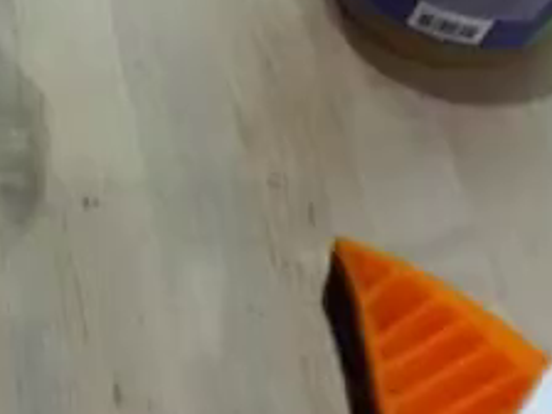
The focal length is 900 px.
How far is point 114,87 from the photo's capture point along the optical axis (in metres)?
0.413

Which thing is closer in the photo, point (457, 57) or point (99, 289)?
point (99, 289)

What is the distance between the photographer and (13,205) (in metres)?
0.377

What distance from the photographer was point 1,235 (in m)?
0.370

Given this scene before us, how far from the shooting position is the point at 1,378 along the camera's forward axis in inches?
13.48

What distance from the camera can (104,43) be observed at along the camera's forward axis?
1.389 ft

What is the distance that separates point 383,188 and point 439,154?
33 millimetres

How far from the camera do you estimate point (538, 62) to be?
46.3cm

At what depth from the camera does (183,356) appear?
0.362 meters

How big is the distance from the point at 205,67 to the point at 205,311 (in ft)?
0.398

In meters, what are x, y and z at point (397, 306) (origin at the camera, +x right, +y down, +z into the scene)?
(0.021, 0.018, 0.171)

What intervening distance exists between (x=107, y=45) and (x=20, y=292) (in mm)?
130

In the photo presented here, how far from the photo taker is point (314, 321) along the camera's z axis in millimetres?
381

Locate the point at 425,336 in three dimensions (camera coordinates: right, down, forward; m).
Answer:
(0.025, 0.023, 0.165)

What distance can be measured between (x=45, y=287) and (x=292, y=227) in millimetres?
109

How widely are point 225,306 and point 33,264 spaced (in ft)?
0.270

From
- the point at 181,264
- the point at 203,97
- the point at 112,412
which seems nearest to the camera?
the point at 112,412

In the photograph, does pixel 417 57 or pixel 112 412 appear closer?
pixel 112 412

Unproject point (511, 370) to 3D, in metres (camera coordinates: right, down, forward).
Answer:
(0.037, 0.027, 0.157)

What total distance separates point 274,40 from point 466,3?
3.60 inches

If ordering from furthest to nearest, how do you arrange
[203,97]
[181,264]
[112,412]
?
[203,97] > [181,264] > [112,412]

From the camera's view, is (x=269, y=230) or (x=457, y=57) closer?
(x=269, y=230)

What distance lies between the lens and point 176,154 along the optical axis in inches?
15.90
